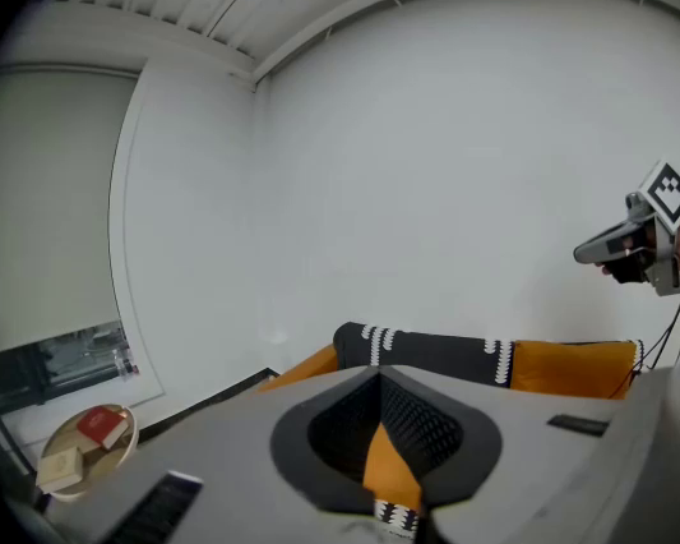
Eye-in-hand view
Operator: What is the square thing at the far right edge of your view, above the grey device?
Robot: a black and white marker tag
Operator: 2000 mm — is the point at (243, 293) closer than that to the camera? Write 1 for yes and 0 for no.
Robot: 1
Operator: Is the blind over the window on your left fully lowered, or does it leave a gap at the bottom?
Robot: mostly lowered, with a gap at the bottom
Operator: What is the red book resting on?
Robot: The red book is on the small round table at the lower left.
